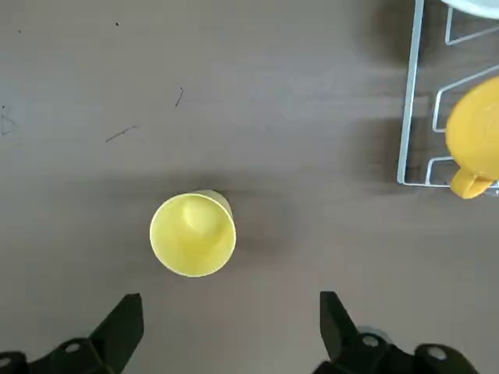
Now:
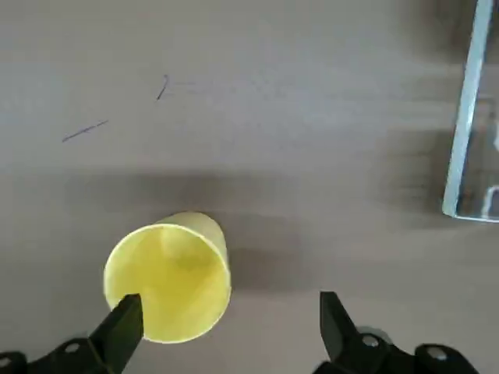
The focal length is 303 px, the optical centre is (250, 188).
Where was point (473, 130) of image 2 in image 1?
[414, 117]
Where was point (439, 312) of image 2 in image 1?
[400, 260]
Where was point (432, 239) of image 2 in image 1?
[390, 203]
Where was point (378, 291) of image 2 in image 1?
[351, 245]
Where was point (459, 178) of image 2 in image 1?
[406, 153]
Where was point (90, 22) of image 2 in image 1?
[121, 53]
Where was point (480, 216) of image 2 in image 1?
[425, 182]
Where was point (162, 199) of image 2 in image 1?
[181, 182]
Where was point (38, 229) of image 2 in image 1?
[89, 211]
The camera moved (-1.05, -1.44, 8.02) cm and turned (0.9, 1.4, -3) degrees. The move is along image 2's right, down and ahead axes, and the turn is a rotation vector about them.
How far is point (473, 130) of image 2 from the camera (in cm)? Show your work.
Same point in image 1: (414, 117)
Lens distortion: small
With the camera's turn undone = (414, 117) rotated by (-0.9, -1.4, 3) degrees = (407, 131)
Parallax in x = 407 - 473 = -66 px
Pixels from centre = 407 - 250 = 157 px
Depth = (focal length * move right - pixels from centre * move ahead) / parallax = (303 * (-1.05) - 157 * 8.02) / (-66) = (-318.15 - 1259.14) / (-66) = -1577.29 / (-66) = 23.9 cm
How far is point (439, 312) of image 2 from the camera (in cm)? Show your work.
Same point in image 1: (400, 260)
Lens distortion: small
With the camera's turn undone = (400, 260) rotated by (-0.9, -1.4, 3) degrees = (387, 272)
Parallax in x = 387 - 439 = -52 px
Pixels from centre = 387 - 250 = 137 px
Depth = (focal length * move right - pixels from centre * move ahead) / parallax = (303 * (-1.05) - 137 * 8.02) / (-52) = (-318.15 - 1098.74) / (-52) = -1416.89 / (-52) = 27.2 cm
